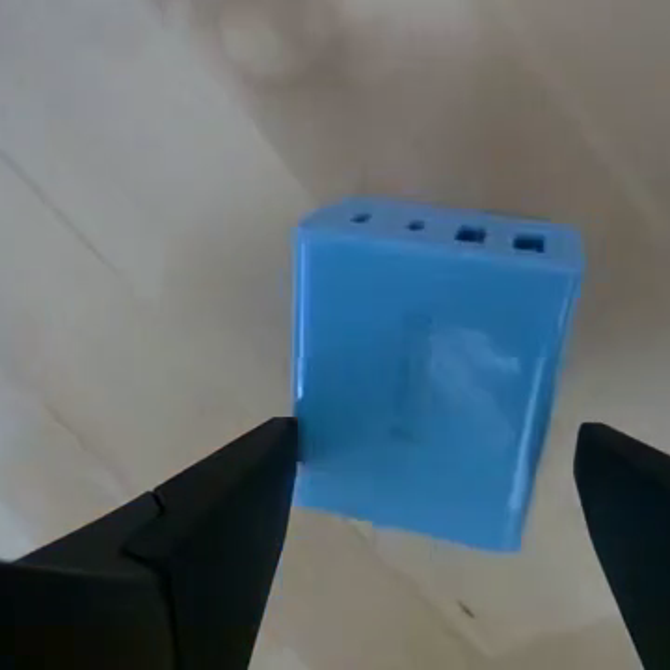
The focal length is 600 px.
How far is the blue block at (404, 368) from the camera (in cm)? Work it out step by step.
Physical size: about 4.3 cm
Edges: (293, 352), (553, 391)
Size in pixels = sqrt((553 - 293)^2 + (391 - 352)^2) = 263 px
Distance from the camera = focal length * physical size / size in pixels = 600 * 4.3 / 263 = 9.8 cm
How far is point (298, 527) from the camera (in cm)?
15.6
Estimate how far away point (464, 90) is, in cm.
10.4
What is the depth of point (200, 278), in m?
0.129
